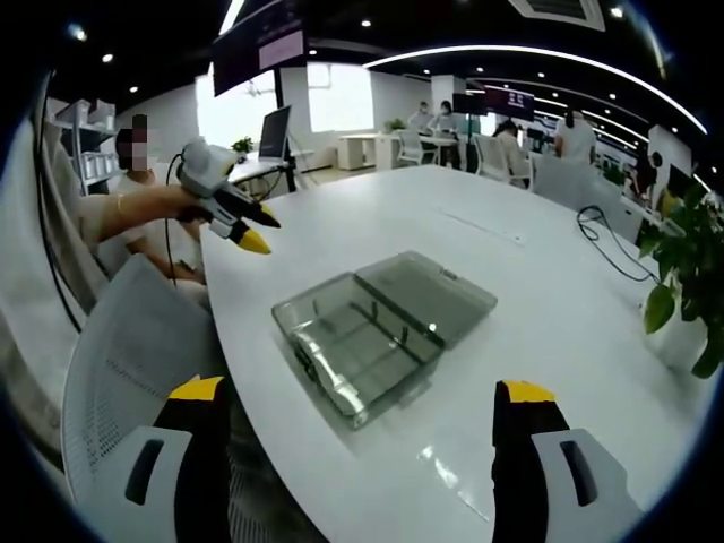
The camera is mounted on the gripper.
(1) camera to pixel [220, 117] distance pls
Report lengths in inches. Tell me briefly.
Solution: Pixel [220, 117] has a depth from the camera of 122.8 in.
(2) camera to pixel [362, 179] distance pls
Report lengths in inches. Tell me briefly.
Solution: Pixel [362, 179] has a depth from the camera of 36.2 in.
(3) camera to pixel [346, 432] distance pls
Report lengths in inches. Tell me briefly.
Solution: Pixel [346, 432] has a depth from the camera of 7.3 in.
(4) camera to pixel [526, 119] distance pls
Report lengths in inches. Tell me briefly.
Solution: Pixel [526, 119] has a depth from the camera of 66.3 in.
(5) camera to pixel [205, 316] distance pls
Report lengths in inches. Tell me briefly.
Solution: Pixel [205, 316] has a depth from the camera of 12.2 in.
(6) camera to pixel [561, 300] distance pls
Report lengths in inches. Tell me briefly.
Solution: Pixel [561, 300] has a depth from the camera of 11.6 in.
